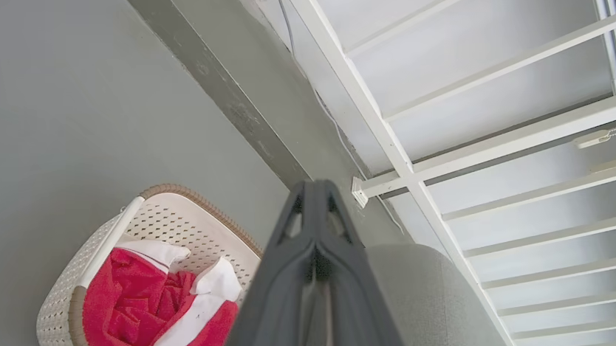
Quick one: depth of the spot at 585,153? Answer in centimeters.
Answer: 94.4
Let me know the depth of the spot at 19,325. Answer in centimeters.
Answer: 38.1
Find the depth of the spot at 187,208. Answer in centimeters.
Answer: 47.5
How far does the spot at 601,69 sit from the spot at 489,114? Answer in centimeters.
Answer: 29.6
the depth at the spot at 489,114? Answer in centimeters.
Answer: 110.1
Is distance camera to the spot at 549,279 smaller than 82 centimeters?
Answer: no
